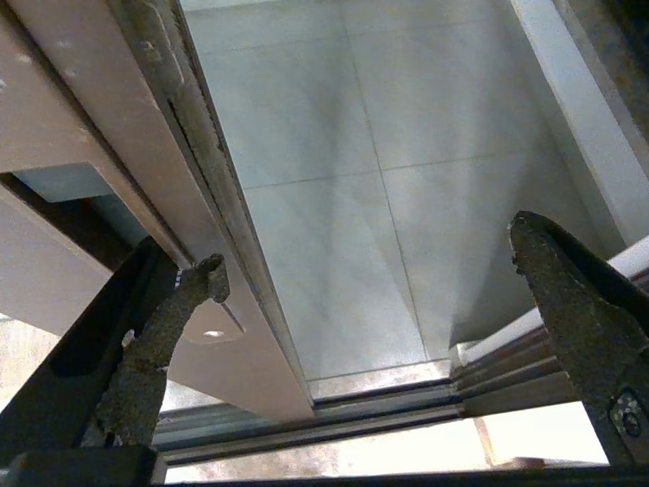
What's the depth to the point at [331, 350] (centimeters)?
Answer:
Estimated at 109.6 cm.
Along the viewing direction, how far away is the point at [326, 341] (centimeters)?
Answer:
Close to 110.1 cm.
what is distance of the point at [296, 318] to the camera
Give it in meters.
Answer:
It's 1.109 m away.
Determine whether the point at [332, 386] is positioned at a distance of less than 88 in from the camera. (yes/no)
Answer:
Yes.
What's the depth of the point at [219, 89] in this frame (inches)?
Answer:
Close to 51.6 in.
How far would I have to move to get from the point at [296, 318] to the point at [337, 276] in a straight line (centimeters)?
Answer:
Just about 15.4 cm.
